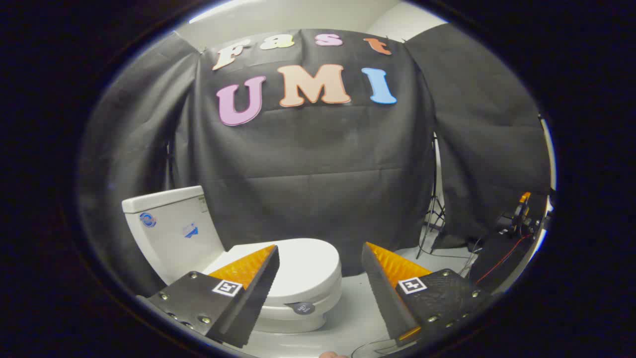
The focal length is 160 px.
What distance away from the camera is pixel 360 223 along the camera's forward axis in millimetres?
784

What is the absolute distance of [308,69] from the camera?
2.300 feet

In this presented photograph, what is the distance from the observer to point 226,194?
778 mm

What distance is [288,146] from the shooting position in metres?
0.759

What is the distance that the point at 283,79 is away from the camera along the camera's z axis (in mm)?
702

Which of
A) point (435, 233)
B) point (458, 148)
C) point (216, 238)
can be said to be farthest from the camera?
point (435, 233)

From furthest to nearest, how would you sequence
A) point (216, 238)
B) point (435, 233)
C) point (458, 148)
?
1. point (435, 233)
2. point (458, 148)
3. point (216, 238)

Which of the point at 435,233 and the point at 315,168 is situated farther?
the point at 435,233

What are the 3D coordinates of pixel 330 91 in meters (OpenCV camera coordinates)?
(0.042, -0.560, 0.721)

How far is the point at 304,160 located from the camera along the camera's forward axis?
0.761 meters

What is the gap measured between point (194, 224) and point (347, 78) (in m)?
1.072

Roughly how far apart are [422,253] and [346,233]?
557 millimetres

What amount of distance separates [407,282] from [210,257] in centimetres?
66.3

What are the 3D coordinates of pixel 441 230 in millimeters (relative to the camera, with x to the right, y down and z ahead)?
(776, 336, 815)

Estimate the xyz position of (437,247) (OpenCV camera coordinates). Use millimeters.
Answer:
(759, 470, 806)

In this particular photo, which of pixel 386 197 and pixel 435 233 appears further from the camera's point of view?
pixel 435 233

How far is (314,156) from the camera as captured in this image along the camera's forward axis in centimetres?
76.0

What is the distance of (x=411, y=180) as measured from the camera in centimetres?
78.3

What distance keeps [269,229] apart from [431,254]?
39.02 inches

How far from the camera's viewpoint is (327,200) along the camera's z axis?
30.28 inches

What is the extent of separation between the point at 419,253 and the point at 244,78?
1.615 m

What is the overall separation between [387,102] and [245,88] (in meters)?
0.823

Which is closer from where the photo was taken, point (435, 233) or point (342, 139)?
point (342, 139)
